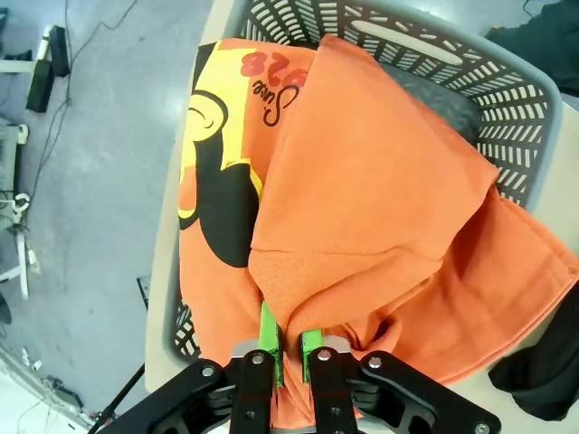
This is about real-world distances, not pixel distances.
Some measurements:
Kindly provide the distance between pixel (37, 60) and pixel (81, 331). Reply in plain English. About 5.3 feet apart.
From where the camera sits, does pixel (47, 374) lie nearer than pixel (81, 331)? No
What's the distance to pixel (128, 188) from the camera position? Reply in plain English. Looks like 4.4 feet.
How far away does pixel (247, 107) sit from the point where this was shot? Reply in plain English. Around 0.5 feet.
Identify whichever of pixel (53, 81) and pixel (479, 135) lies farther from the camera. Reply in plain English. Pixel (53, 81) is further away.
